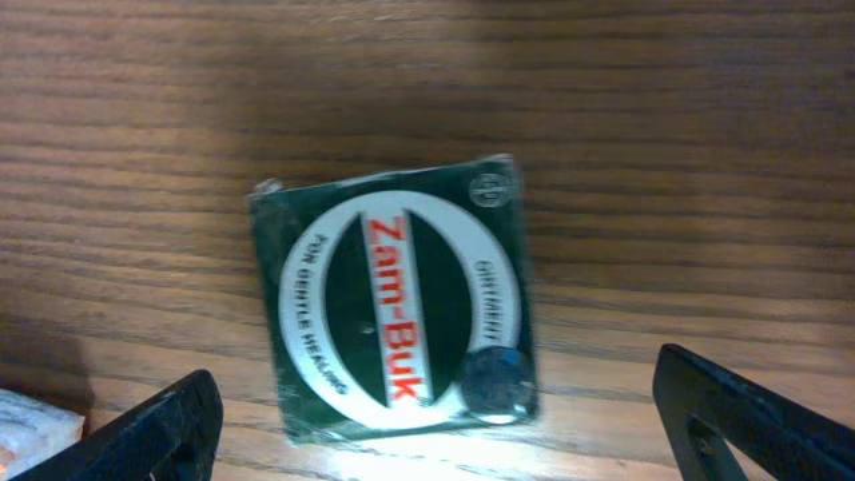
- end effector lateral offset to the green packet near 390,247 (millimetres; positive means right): -7
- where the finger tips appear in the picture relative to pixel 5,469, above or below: above
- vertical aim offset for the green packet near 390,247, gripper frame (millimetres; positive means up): 28
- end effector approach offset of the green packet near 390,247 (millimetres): 17
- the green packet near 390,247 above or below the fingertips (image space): above
